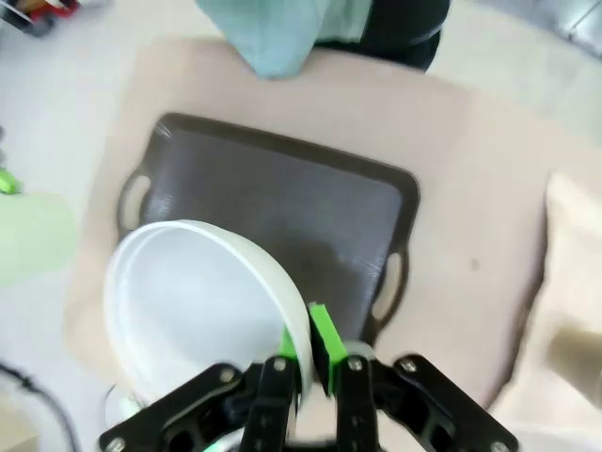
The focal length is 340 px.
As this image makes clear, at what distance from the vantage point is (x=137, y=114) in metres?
0.508

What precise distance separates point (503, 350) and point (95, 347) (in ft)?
2.125

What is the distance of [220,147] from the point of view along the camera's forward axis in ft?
1.553

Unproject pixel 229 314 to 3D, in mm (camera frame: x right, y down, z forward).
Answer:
(-41, 43, 176)

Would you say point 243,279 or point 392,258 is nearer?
point 243,279

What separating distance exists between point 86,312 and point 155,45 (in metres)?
0.493

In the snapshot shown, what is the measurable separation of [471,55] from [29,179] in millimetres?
2290

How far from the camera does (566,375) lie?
1.044 ft

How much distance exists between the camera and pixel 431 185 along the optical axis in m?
0.425

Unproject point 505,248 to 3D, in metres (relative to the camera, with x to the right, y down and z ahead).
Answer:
(0.267, 0.019, 0.403)

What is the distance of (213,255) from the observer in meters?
0.167

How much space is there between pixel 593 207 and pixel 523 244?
0.472 feet

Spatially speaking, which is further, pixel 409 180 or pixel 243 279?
pixel 409 180

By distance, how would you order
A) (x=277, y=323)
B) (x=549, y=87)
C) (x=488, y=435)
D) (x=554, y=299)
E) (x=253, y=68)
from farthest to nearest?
(x=549, y=87)
(x=253, y=68)
(x=554, y=299)
(x=277, y=323)
(x=488, y=435)

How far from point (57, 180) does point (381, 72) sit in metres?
1.624

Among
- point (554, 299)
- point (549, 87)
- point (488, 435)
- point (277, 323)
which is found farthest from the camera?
point (549, 87)

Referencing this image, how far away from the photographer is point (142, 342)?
0.569ft

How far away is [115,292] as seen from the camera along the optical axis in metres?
0.164

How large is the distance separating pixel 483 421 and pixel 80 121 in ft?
5.969

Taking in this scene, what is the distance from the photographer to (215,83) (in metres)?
0.486

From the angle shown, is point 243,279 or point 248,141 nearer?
point 243,279

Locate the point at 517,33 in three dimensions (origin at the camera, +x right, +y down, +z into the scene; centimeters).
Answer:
(101.3, -95.5, 120.3)

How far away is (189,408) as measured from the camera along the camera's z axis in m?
0.087
